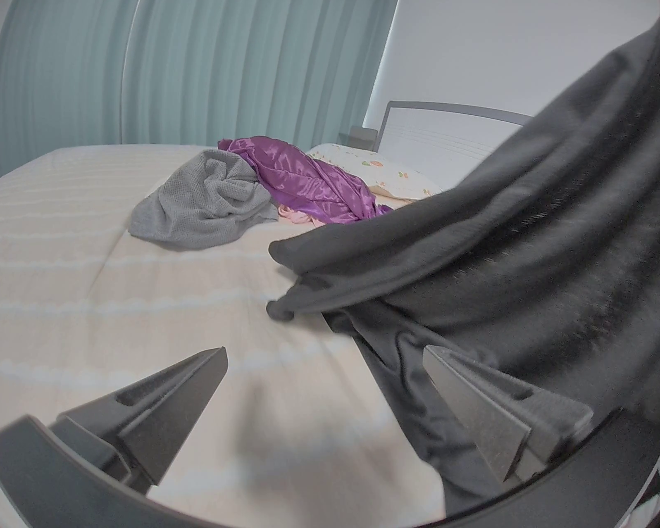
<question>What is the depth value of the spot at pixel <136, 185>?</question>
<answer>Approximately 36.3 centimetres.</answer>
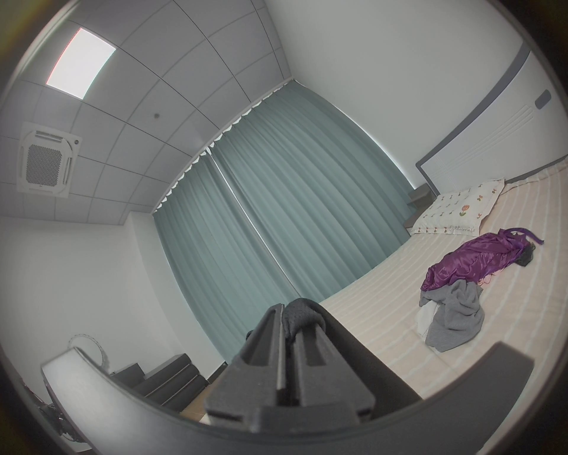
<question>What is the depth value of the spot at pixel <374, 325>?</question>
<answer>Approximately 53.2 centimetres.</answer>
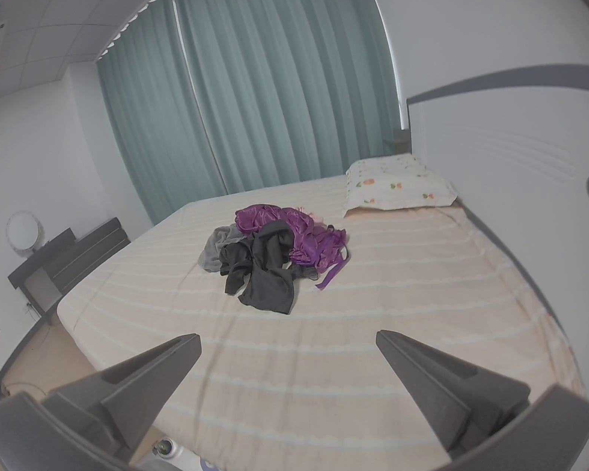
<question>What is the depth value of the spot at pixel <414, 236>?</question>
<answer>Approximately 52.7 centimetres.</answer>
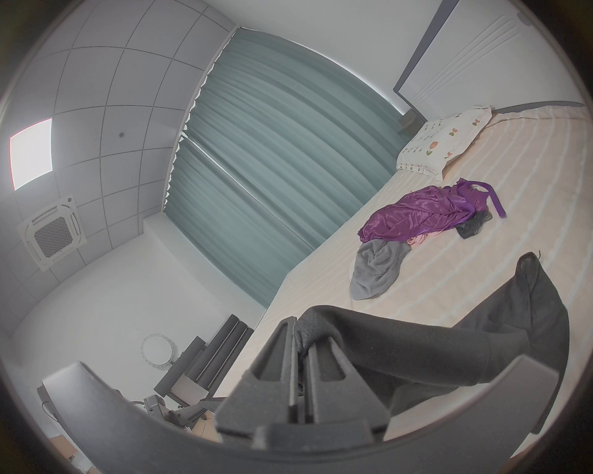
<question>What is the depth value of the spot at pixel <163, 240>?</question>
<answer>Approximately 232.9 centimetres.</answer>
